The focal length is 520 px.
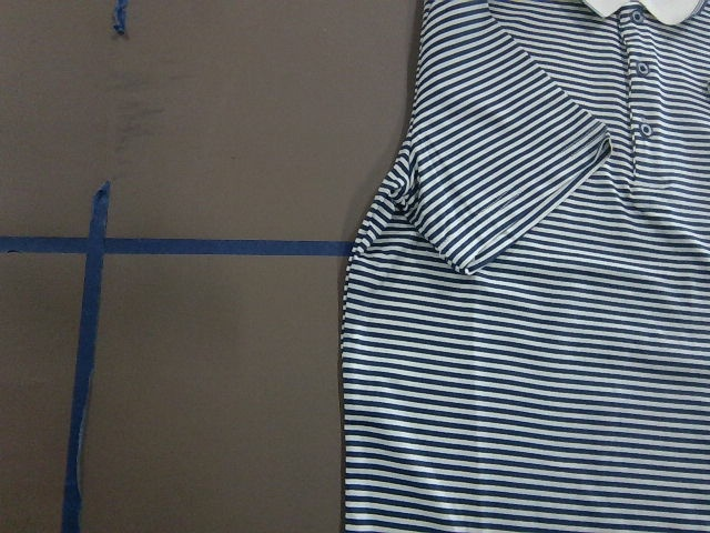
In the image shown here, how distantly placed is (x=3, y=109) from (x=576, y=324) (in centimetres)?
40.1

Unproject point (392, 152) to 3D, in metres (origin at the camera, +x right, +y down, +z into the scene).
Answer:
(0.026, -0.082, 0.362)

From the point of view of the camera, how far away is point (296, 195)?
34.4 cm

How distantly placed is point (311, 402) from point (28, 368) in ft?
0.542

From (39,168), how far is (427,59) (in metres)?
0.271

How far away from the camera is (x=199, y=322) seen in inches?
12.50

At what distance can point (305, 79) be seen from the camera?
0.364m

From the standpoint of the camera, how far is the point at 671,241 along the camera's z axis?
37.2 cm

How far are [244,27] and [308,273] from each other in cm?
18.4

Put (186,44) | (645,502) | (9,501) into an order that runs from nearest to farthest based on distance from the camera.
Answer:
(9,501)
(645,502)
(186,44)

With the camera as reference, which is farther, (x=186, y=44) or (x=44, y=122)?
(x=186, y=44)

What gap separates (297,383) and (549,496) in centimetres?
17.2

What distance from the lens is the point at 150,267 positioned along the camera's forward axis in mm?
321

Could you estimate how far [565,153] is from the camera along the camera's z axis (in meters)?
0.374

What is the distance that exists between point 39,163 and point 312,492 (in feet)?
0.868

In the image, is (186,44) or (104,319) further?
(186,44)

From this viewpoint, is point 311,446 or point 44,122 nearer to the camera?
point 311,446

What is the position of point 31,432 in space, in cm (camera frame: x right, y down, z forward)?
(-18.3, 9.2, 29.1)

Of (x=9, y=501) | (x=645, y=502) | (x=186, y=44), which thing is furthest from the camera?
(x=186, y=44)

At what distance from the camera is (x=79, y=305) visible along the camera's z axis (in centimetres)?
31.0

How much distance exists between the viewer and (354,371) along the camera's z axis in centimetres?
32.3

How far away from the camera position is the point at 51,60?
0.341 m

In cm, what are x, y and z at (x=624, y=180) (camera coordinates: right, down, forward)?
(19.7, -6.5, 37.8)
